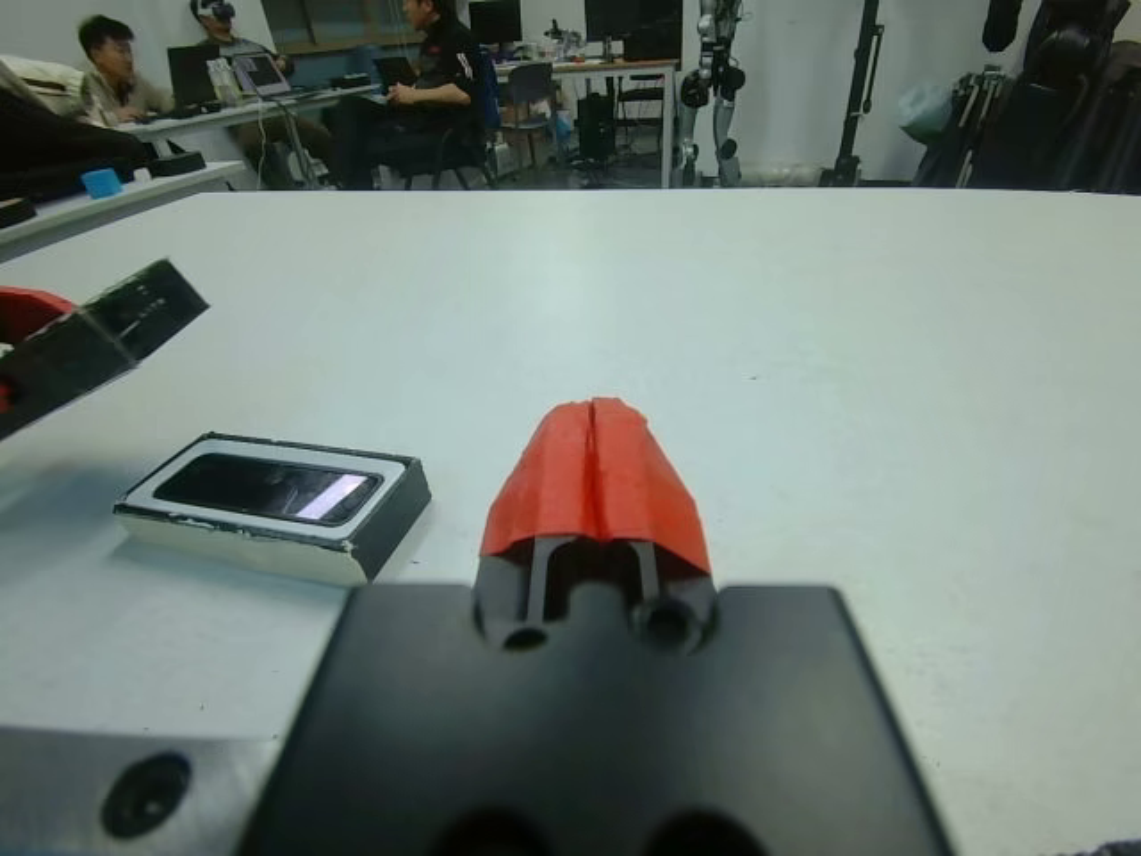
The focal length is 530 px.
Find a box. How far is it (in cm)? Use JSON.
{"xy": [346, 551], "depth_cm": 17.1}
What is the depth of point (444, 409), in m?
0.273
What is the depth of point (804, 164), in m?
2.968
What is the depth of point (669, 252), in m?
0.453
